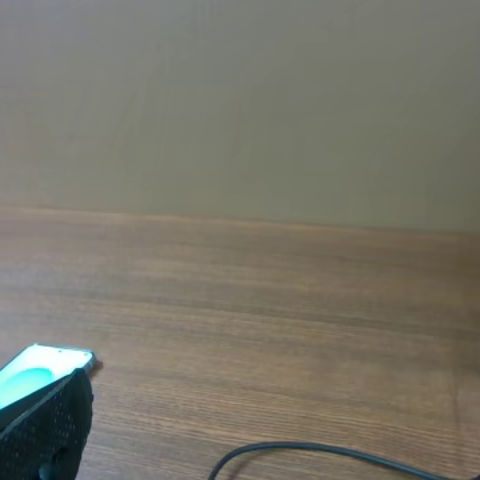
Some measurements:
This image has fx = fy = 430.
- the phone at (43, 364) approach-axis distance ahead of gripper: 21.0 cm
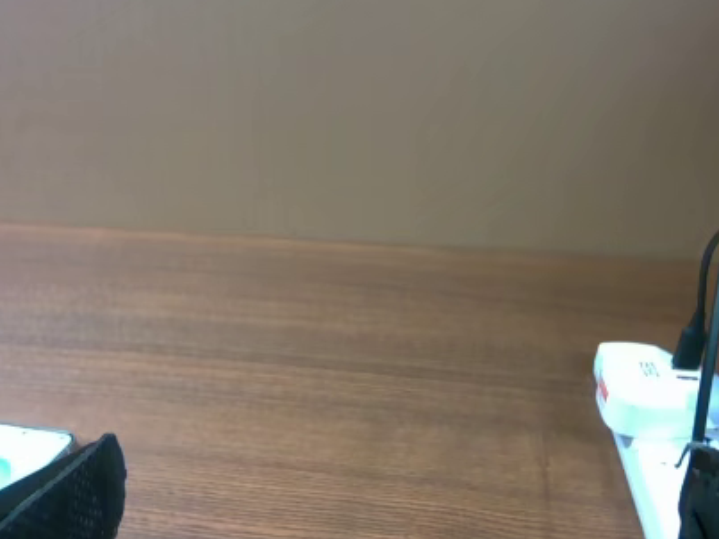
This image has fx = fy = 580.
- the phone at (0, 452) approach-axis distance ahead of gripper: 18.5 cm
